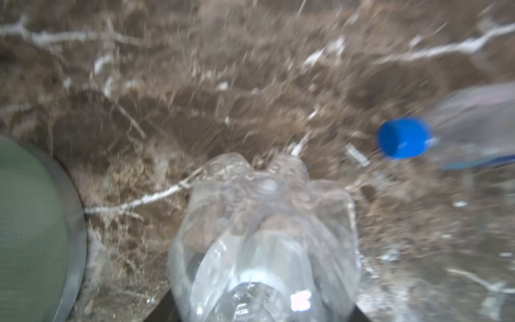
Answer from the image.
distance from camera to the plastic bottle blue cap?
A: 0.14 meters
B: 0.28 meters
A: 0.14 meters

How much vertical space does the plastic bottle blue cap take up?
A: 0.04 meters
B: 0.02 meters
A: 0.04 meters

